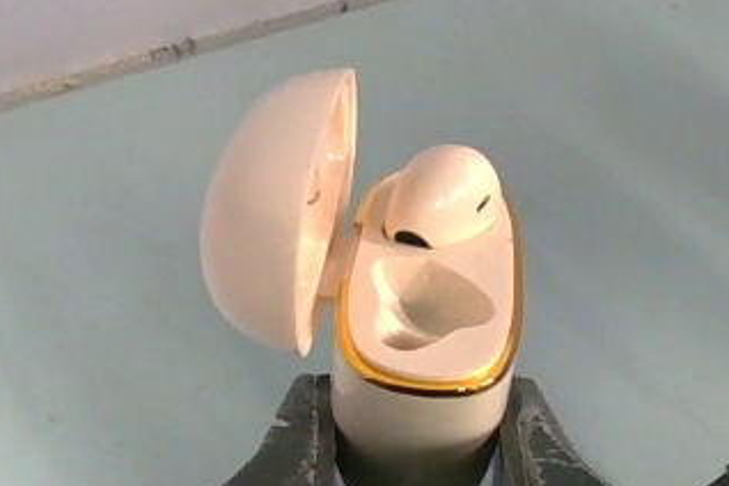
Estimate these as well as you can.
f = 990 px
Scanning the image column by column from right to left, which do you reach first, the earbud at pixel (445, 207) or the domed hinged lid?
the earbud
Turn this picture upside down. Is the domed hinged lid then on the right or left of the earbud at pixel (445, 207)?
right
